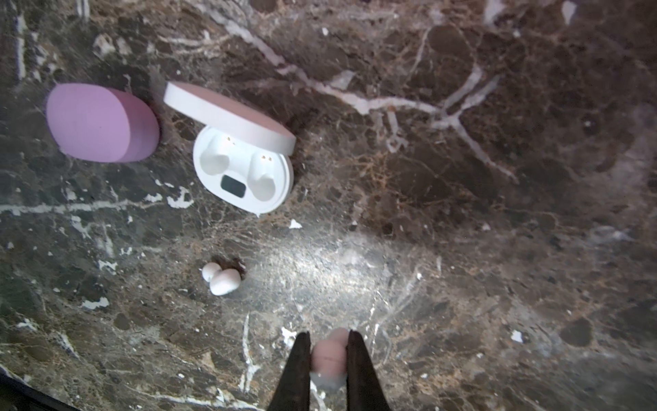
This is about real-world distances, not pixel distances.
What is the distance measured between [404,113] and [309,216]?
0.254ft

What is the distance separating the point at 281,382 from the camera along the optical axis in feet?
0.221

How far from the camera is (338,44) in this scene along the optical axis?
122mm

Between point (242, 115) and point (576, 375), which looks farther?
point (576, 375)

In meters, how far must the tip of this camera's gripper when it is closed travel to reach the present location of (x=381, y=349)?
0.084

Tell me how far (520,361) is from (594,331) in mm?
41

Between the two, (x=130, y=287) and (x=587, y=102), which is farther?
(x=130, y=287)

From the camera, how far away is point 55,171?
0.586 feet

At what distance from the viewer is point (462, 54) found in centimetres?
11.3

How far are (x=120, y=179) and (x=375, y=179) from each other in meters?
0.183

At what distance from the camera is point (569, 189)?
11.7cm

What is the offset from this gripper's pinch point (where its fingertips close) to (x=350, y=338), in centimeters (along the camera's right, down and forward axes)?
(1.0, -0.7, -1.0)

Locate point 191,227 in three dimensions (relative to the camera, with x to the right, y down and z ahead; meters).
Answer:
(-0.097, 0.010, 0.166)

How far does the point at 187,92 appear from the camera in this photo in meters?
0.090

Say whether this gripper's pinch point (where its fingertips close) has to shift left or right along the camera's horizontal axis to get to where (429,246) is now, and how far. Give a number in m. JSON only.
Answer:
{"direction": "right", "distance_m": 0.063}

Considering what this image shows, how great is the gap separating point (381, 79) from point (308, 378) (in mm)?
130

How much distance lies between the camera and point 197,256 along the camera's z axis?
17.1 centimetres

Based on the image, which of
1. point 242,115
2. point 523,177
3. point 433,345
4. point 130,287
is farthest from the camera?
point 130,287

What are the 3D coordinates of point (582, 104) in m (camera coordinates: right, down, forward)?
(0.121, -0.048, 0.108)

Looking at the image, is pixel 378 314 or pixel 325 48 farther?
pixel 378 314

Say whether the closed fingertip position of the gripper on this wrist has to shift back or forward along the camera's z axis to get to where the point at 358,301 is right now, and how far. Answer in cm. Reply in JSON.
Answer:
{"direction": "forward", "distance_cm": 5.9}

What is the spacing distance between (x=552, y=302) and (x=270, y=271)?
171 millimetres

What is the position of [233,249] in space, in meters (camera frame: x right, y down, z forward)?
(-0.066, 0.024, 0.164)

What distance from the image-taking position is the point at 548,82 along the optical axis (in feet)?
0.357

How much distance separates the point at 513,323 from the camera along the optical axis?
0.450 ft

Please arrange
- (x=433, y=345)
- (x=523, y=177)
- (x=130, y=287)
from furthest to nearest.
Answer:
(x=130, y=287)
(x=433, y=345)
(x=523, y=177)

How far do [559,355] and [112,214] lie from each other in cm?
31.6
